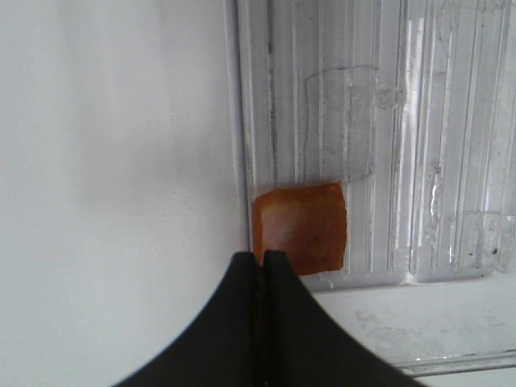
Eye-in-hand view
Can I get the width of the slice near <300, 222>? Tell me briefly. Around 4.2 cm across.
Checking: how far is the slice near <300, 222> from my camera right now? Answer in a sentence. I'd say 17.9 cm.
